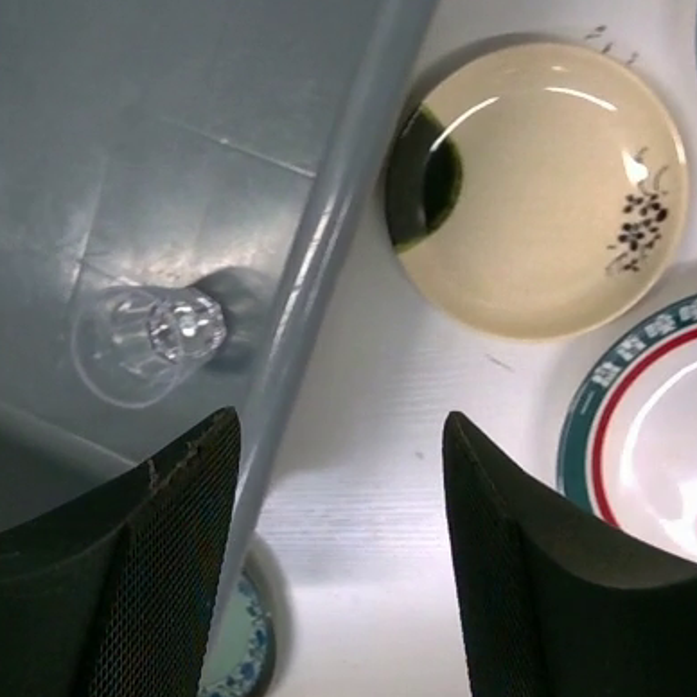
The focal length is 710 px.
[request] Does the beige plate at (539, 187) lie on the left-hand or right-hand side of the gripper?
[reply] right
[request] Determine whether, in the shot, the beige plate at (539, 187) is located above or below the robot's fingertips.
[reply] above
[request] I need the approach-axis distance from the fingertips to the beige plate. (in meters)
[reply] approximately 0.217 m
